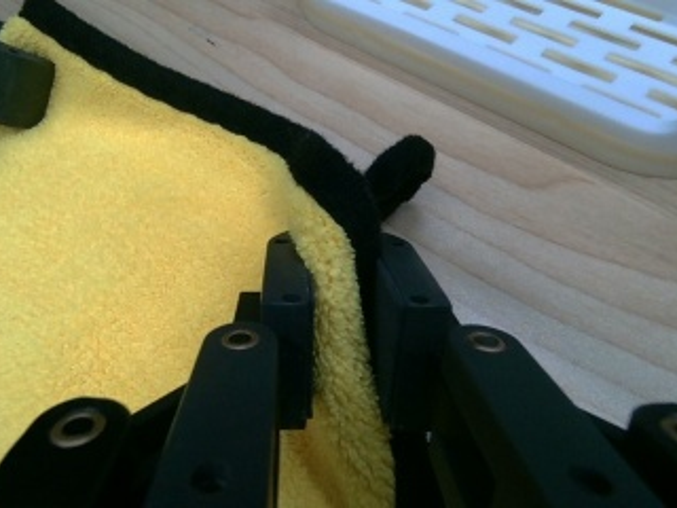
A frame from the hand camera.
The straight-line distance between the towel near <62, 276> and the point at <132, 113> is 53 mm.
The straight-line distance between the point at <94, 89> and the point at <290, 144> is 71 mm.
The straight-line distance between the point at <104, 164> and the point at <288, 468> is 97 mm.
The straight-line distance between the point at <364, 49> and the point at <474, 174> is 66 mm.
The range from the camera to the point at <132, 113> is 131 mm.
